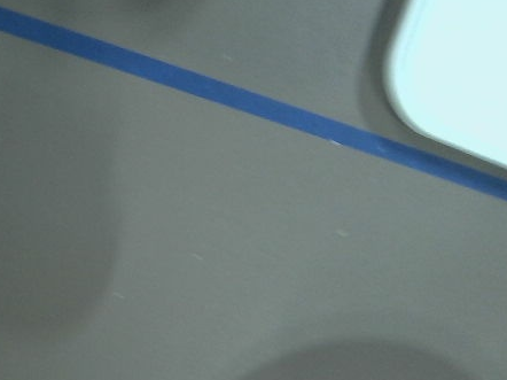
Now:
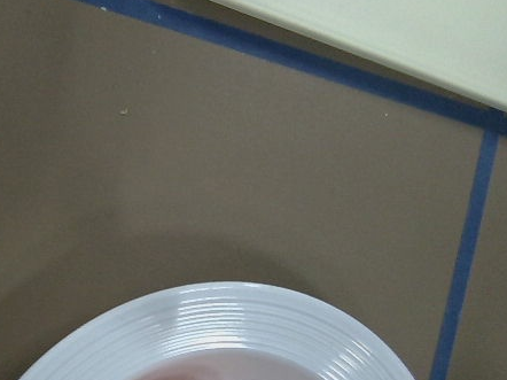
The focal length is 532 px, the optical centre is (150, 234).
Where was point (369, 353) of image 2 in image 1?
out of view
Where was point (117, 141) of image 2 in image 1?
[335, 260]
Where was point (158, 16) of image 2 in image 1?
[381, 149]
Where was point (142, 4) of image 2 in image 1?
[368, 137]
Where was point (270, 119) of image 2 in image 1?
[470, 243]
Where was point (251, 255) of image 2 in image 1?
[442, 364]
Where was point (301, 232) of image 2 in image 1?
[487, 344]
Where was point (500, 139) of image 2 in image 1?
out of view
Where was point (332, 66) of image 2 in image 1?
out of view
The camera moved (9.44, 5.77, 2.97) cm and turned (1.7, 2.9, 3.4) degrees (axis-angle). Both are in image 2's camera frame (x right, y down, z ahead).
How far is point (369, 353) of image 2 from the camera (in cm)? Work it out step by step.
In image 1: out of view, so can't triangulate
Estimated depth: about 22.7 cm
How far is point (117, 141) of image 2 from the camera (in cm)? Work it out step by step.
In image 1: (335, 260)
Lens distortion: small
Corrected for the turn = (335, 260) rotated by (-1.7, -2.9, -3.4) degrees = (307, 265)
Parallax in x = 307 - 117 = 190 px
Pixels from centre = 307 - 150 = 157 px
Depth = (focal length * move right - pixels from centre * move ahead) / parallax = (532 * 9.44 - 157 * 2.97) / 190 = (5022.08 - 466.29) / 190 = 4555.79 / 190 = 24.0 cm
